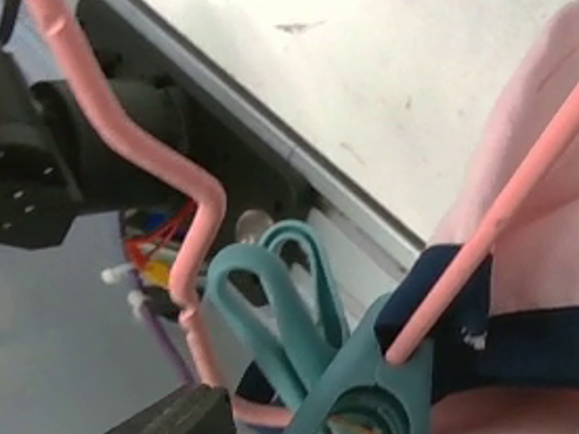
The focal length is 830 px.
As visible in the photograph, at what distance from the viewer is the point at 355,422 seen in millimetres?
156

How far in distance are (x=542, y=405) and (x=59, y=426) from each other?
0.503m

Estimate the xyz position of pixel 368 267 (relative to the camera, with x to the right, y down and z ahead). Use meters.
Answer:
(0.033, 0.021, 0.339)

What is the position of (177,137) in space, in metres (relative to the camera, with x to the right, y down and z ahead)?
(-0.050, -0.036, 0.399)

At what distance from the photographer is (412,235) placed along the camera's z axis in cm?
31.9

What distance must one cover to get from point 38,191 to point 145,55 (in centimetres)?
11.5

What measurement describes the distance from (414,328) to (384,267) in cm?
18.9

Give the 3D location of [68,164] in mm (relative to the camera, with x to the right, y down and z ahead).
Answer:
(-93, -21, 371)

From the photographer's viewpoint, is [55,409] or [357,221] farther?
[55,409]

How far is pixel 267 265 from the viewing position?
16.0 centimetres

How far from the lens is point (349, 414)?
155 mm

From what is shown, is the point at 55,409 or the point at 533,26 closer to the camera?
the point at 533,26

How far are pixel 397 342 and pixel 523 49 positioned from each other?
6.16 inches

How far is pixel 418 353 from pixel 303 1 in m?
0.229

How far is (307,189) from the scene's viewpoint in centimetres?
36.0

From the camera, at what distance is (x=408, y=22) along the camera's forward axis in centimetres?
30.6

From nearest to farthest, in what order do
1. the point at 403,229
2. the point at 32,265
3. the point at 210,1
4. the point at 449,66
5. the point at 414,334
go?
the point at 414,334
the point at 449,66
the point at 403,229
the point at 210,1
the point at 32,265

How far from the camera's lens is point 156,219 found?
434 mm

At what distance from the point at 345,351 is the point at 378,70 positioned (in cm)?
18.6

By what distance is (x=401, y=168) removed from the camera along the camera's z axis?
31.7 centimetres

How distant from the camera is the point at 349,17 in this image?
1.078 feet

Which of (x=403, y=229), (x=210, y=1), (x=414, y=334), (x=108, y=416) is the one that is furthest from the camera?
(x=108, y=416)
